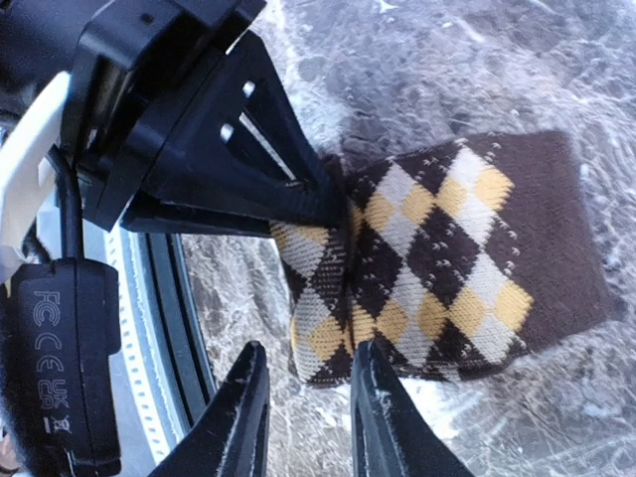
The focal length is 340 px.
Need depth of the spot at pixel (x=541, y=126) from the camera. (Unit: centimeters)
~10.1 cm
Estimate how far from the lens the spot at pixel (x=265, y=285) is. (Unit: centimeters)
~17.3 cm
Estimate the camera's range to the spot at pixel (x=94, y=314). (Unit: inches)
~2.4 in
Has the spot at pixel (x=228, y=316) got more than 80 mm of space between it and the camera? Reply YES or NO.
YES
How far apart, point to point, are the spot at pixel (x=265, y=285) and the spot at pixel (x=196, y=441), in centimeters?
~12.9 cm
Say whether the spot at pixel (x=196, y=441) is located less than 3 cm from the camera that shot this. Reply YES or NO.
NO
